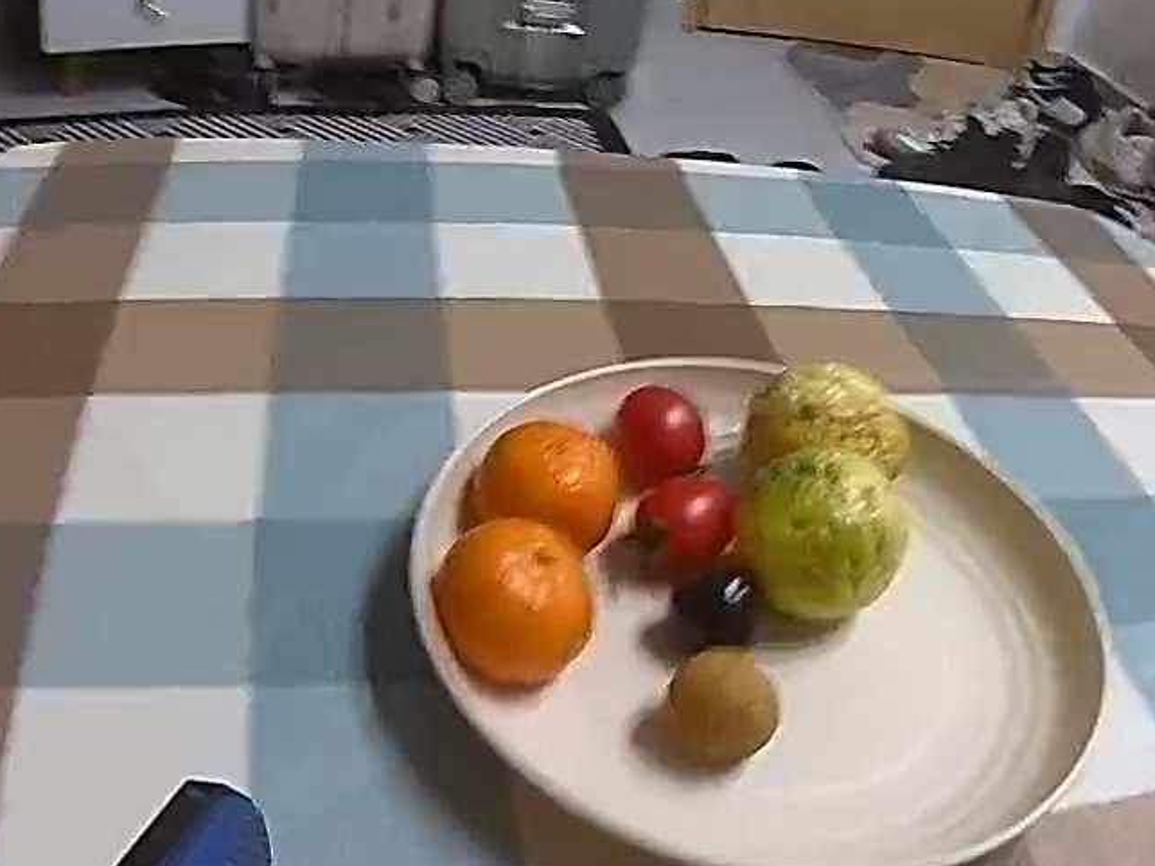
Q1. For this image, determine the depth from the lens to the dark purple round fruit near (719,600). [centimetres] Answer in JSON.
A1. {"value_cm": 29.6}

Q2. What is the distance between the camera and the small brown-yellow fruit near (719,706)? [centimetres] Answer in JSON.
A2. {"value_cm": 26.7}

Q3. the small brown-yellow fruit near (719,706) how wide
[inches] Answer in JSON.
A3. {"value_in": 1.1}

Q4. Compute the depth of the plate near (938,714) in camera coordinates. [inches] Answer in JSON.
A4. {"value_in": 12.1}

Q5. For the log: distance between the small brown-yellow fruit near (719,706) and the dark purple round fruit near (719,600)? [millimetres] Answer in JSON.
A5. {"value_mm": 37}

